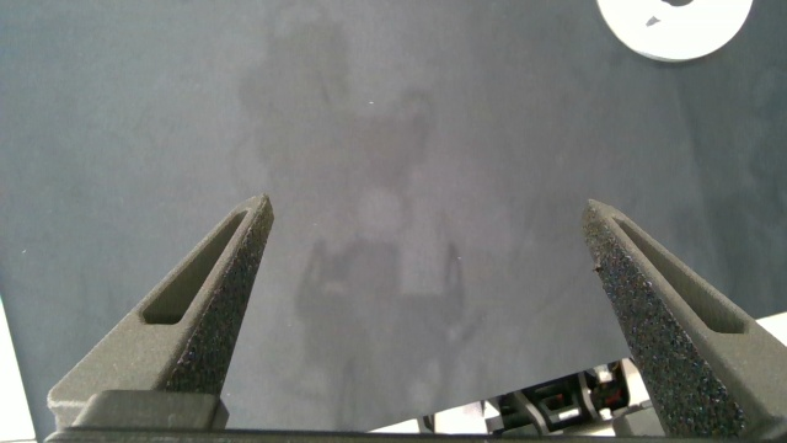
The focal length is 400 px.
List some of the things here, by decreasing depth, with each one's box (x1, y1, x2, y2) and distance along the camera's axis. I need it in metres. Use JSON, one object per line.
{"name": "white round disc", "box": [598, 0, 753, 62], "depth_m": 0.341}
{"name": "black mechanical device", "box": [47, 196, 787, 443], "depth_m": 0.074}

